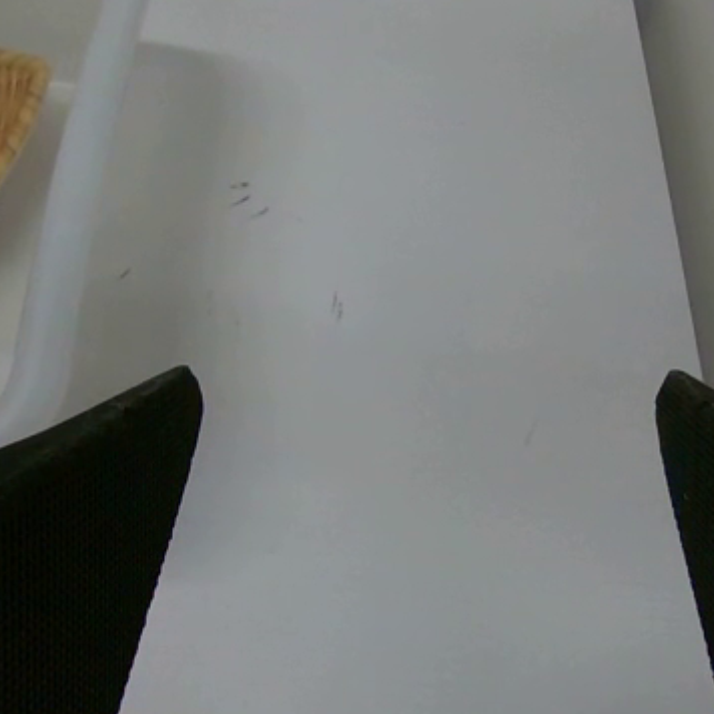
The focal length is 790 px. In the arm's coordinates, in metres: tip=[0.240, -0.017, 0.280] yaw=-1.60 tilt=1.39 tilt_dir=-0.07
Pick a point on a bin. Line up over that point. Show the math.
Bin: at (79, 211)
Spot straight below the gripper: (316, 589)
Error right in the picture ≈ -0.112 m
Error up in the picture ≈ 0.118 m
Picture right, in the arm's axes = (cos(yaw), sin(yaw)) = (cos(-1.60), sin(-1.60)) = (-0.029, -1.000)
Picture up, in the arm's axes = (-sin(yaw), cos(yaw)) = (1.000, -0.029)
Move = error right * picture right + error up * picture up = -0.112 * (-0.029, -1.000) + 0.118 * (1.000, -0.029) = (0.121, 0.109) m
New position = tip + move = (0.240, -0.017) + (0.121, 0.109) = (0.361, 0.092) m
Distance to move = sqrt(0.121^2 + 0.109^2) = 0.163 m
Lined up before the move (within 0.02 m)? 0.163 >= 0.02, so no
